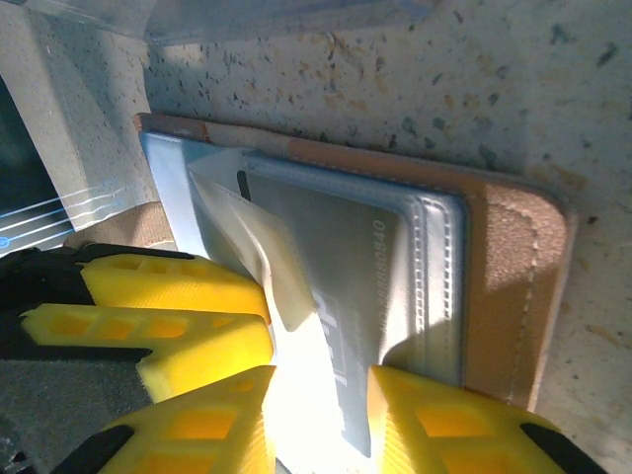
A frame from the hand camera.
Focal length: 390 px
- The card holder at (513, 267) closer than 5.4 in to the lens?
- Yes
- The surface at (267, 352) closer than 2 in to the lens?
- No
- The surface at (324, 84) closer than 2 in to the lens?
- No
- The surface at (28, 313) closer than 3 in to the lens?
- No
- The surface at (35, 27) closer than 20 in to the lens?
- Yes
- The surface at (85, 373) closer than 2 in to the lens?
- No
